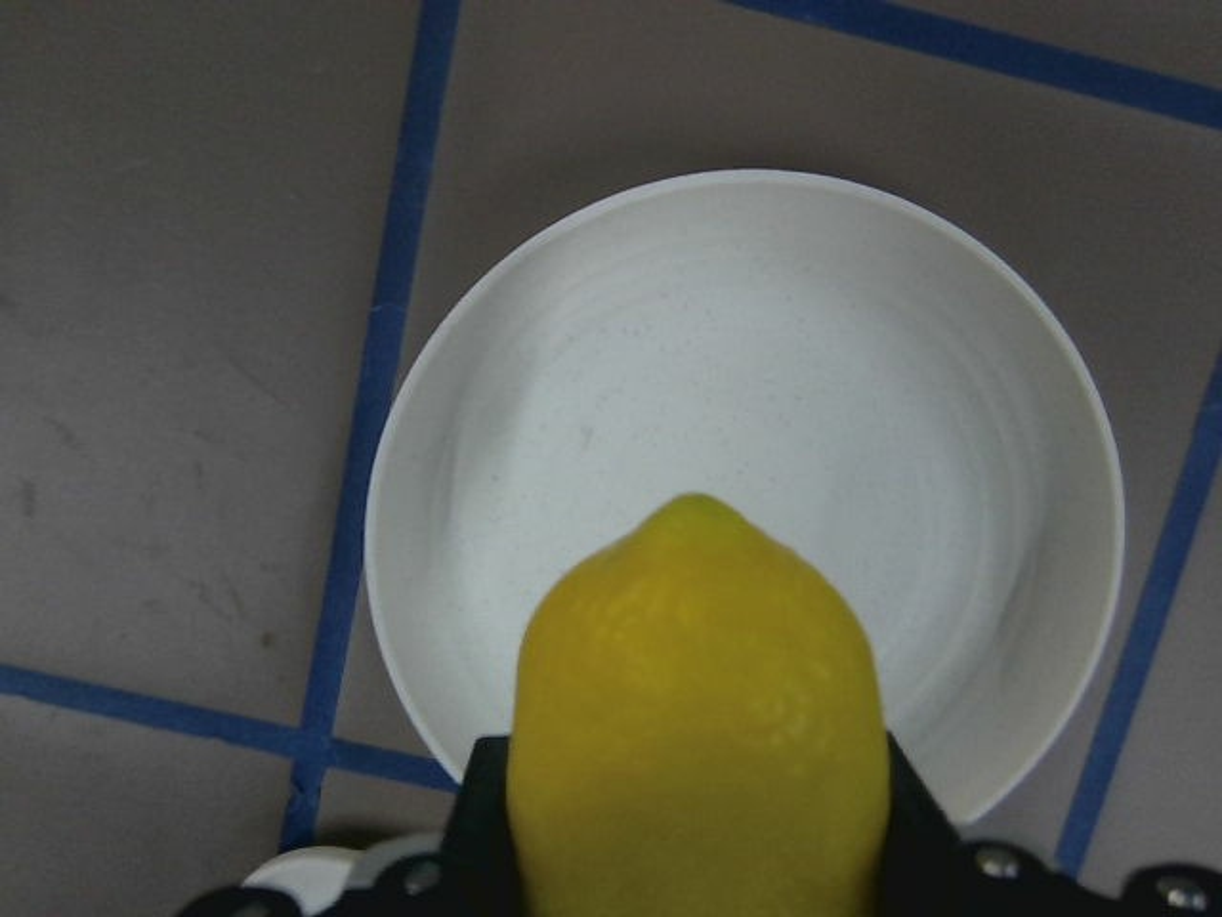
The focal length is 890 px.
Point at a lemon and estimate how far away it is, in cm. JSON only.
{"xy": [697, 746], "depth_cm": 12.4}
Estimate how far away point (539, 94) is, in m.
0.24
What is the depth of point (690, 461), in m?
0.25
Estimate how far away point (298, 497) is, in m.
0.26
